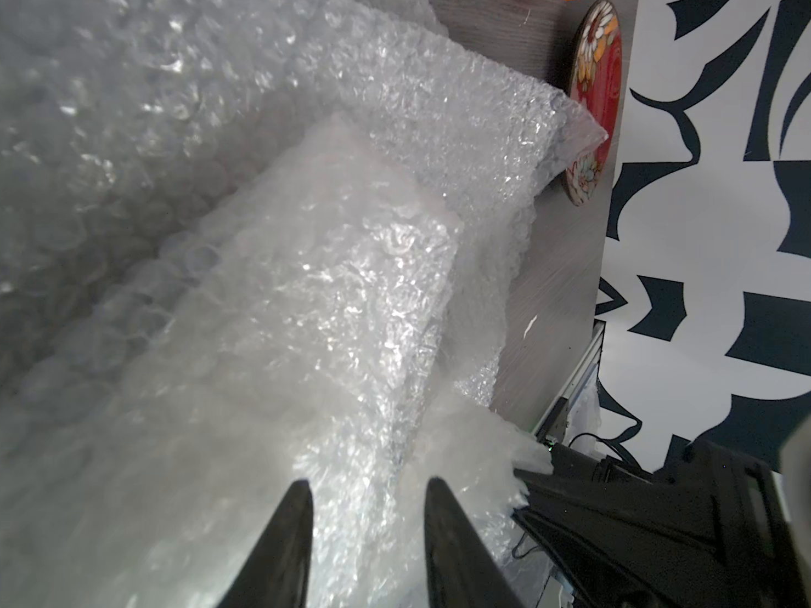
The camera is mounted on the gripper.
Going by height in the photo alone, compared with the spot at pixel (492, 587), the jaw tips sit higher.
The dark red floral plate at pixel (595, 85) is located 401 millimeters from the end effector's fingertips.
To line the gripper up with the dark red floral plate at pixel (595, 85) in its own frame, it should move 220 millimeters to the right and 99 millimeters up.
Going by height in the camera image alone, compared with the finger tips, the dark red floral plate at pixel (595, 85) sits higher.
